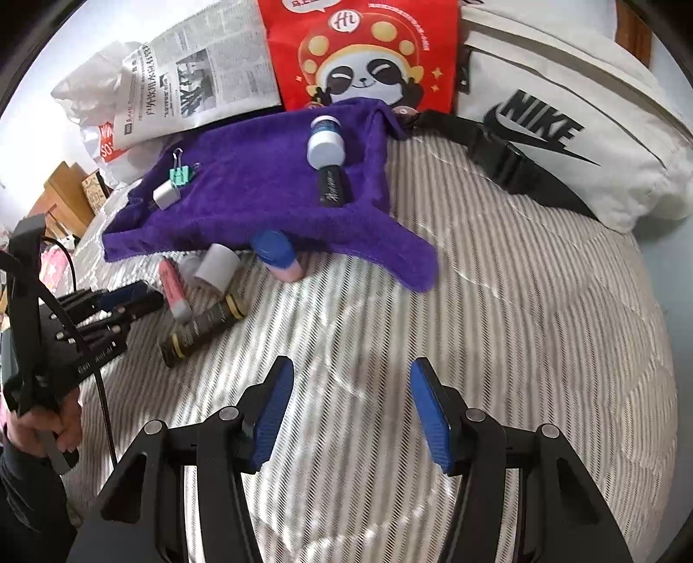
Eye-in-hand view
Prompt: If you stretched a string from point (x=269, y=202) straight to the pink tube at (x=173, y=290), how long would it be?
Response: 12.1 cm

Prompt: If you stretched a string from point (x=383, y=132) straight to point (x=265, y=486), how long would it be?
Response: 31.3 cm

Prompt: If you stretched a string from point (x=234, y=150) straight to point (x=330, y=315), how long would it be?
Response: 29.4 cm

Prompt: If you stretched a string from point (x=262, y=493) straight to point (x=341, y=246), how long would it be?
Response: 17.6 cm

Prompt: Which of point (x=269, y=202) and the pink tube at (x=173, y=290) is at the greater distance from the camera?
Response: Point (x=269, y=202)

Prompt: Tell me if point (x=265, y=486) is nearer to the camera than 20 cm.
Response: Yes

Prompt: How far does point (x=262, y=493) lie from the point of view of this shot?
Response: 12.0 cm

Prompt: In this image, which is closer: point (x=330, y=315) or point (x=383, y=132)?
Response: Point (x=330, y=315)

